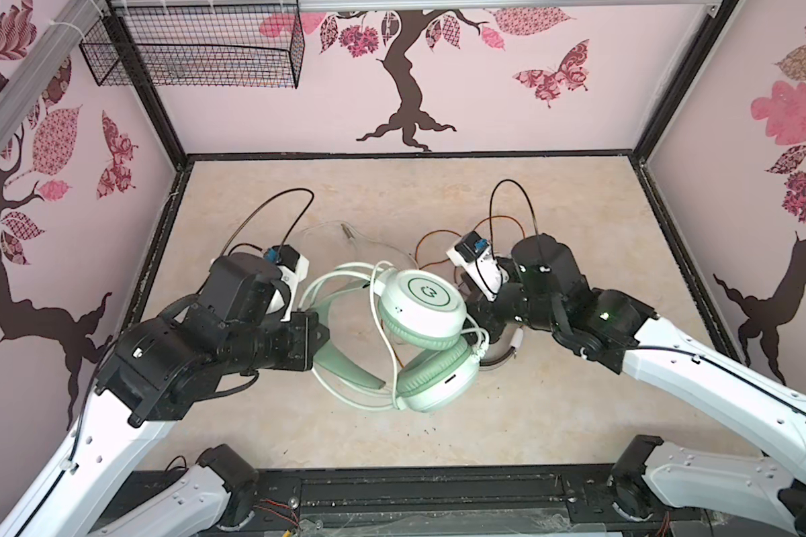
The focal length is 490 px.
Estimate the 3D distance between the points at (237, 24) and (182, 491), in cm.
78.1
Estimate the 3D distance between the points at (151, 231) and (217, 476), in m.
0.68
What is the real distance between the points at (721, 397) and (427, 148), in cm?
88.8
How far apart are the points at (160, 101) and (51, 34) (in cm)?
33.6
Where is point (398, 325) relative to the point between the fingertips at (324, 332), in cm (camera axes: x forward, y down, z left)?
-14.4, -4.7, -10.0
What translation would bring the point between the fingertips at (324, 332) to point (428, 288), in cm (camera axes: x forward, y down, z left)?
-10.7, -7.9, -13.5
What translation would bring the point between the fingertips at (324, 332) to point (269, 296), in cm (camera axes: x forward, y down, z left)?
-17.4, -8.4, 3.2
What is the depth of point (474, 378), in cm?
54.9
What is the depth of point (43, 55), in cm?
75.4
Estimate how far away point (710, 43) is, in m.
1.00
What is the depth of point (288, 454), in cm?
80.7
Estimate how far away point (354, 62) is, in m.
1.08
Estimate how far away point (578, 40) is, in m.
1.05
